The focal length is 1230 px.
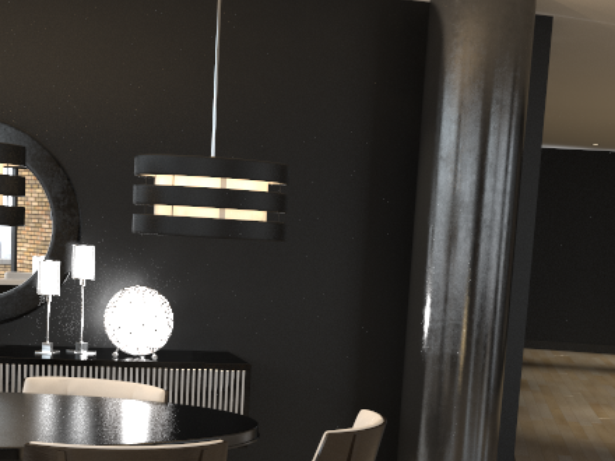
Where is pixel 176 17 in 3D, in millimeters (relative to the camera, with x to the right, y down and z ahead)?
(-683, -1091, 6789)

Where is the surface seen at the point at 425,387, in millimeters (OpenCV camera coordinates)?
(633, 835, 6569)

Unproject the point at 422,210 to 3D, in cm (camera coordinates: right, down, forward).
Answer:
(61, -10, 666)

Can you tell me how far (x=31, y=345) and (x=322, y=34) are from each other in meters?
2.30

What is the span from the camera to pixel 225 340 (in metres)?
6.88

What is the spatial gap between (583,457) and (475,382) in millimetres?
2365

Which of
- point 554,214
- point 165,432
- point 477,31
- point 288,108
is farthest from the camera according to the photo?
point 554,214

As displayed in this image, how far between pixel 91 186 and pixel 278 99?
1.12m

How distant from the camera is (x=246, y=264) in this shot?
690 centimetres

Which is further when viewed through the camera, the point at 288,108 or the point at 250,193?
the point at 288,108

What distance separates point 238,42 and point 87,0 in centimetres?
81

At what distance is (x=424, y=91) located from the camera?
22.2 ft

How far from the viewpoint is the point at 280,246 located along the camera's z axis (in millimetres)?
6947

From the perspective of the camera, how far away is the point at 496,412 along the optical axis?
6.64 metres

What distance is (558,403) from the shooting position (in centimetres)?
1142

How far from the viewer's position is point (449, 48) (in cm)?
657

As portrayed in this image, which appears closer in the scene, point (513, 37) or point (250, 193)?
point (250, 193)

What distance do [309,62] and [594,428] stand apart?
4.53 meters

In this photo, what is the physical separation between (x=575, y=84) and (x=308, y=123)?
403 cm

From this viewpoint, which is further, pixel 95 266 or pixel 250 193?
pixel 95 266

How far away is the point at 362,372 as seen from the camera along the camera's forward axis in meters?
7.08

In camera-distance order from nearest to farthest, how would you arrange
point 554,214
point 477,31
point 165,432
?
point 165,432
point 477,31
point 554,214

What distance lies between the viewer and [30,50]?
260 inches
